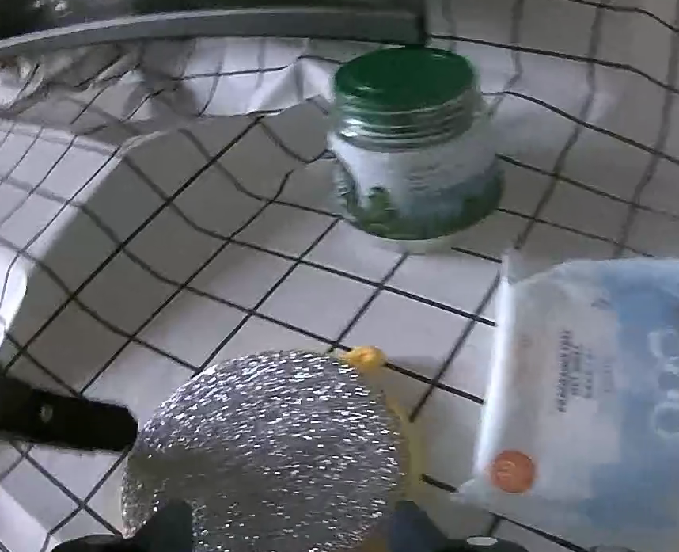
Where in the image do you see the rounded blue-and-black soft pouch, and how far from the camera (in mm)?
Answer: Not in view
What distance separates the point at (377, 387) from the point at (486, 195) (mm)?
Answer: Approx. 115 millimetres
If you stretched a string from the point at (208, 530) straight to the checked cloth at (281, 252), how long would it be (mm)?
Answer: Approx. 164 millimetres
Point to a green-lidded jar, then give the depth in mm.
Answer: (411, 149), 244 millimetres
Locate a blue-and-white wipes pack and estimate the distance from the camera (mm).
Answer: (597, 394), 194 millimetres
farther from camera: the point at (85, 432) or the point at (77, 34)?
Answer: The point at (77, 34)
